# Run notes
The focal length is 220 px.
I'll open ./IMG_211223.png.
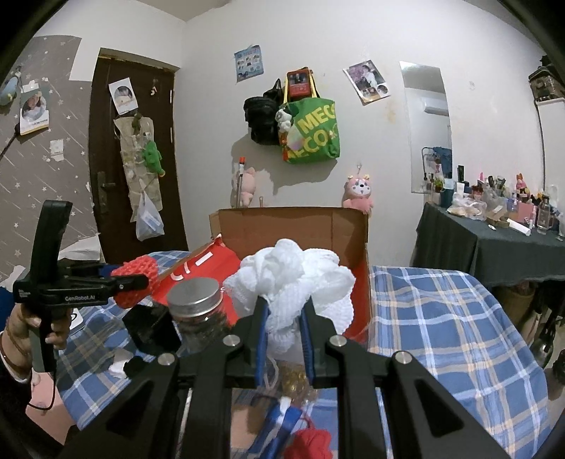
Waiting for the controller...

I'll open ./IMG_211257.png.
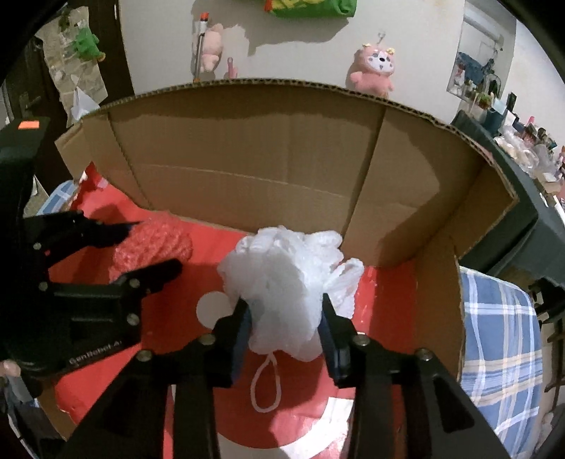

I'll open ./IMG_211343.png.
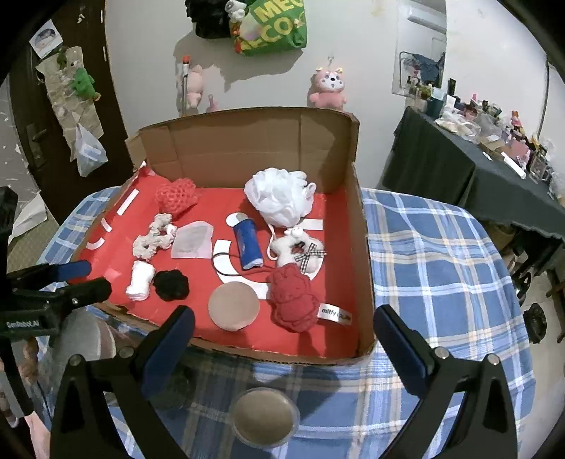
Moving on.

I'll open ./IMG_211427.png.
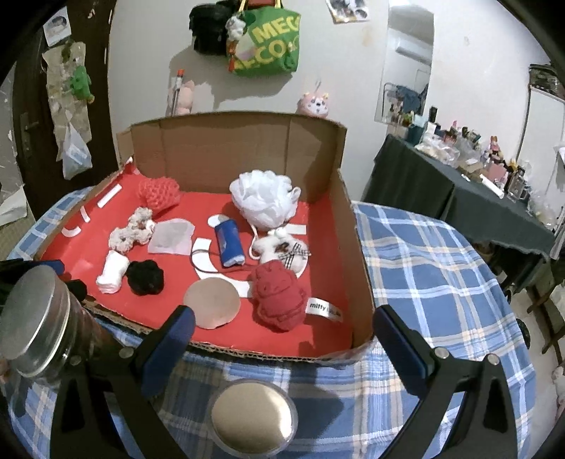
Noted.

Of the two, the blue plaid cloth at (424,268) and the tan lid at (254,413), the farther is the blue plaid cloth.
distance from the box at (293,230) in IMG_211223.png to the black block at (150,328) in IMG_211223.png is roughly 35.0 centimetres
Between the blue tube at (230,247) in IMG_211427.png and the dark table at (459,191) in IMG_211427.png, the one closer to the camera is the blue tube.
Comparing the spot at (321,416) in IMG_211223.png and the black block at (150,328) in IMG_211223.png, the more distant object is the black block at (150,328) in IMG_211223.png.
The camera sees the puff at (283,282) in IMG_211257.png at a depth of 10.9 centimetres.
